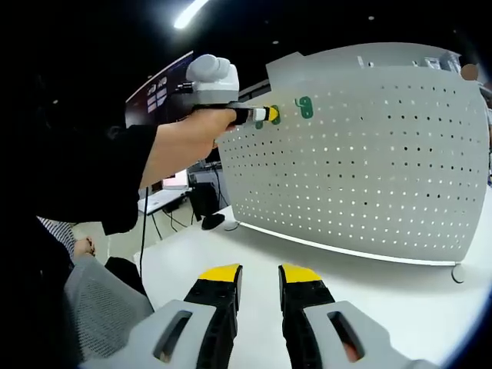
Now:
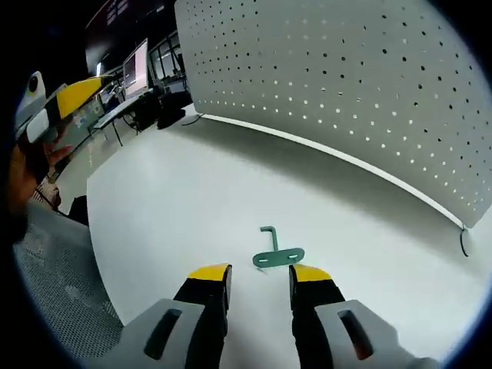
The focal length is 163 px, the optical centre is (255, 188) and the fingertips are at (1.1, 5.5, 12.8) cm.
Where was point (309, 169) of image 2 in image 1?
[326, 266]
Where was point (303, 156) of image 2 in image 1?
[323, 257]
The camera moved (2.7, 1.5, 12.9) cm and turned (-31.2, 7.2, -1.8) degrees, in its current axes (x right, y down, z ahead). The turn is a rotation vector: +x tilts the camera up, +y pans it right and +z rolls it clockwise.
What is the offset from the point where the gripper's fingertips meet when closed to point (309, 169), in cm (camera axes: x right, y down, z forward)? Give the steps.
Same point in image 1: (326, 266)
Lens distortion: too large to triangulate
Depth by eye ≈ 21.9 cm
Right of the camera ≈ 7.5 cm
Down from the camera ≈ -2.7 cm
From the fingertips = (right, down, depth) - fingertips = (7.5, -2.7, 21.9) - (1.1, 5.5, 12.8) = (6.4, -8.2, 9.1) cm
Between the fingers? no
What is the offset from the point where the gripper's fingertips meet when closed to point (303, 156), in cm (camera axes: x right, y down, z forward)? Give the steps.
Same point in image 1: (323, 257)
Lens distortion: too large to triangulate
Depth by eye ≈ 24.0 cm
Right of the camera ≈ 7.3 cm
Down from the camera ≈ -5.0 cm
From the fingertips = (right, down, depth) - fingertips = (7.3, -5.0, 24.0) - (1.1, 5.5, 12.8) = (6.2, -10.5, 11.2) cm
Between the fingers? no
